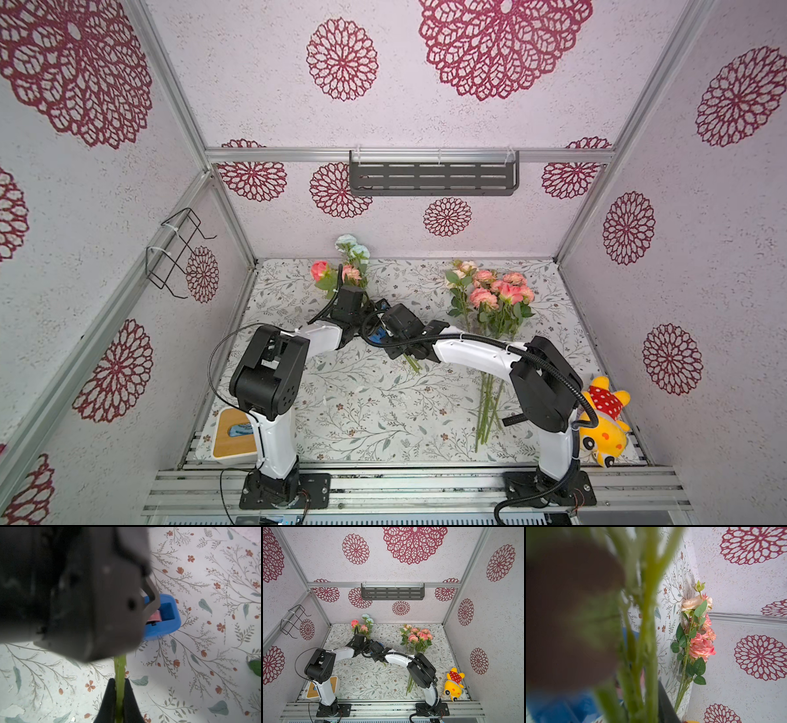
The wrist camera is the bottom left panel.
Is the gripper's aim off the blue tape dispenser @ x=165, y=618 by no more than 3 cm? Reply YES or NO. NO
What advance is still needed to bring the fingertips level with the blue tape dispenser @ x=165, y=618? Estimated 0.078 m.
